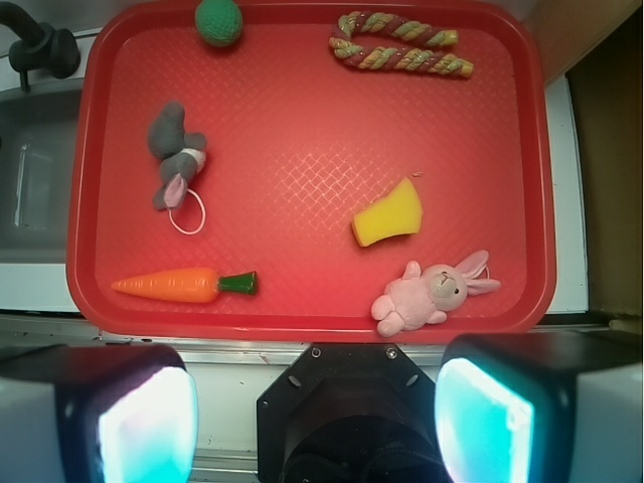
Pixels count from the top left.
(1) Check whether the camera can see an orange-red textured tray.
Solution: Yep.
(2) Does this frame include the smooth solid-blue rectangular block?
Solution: Nope.
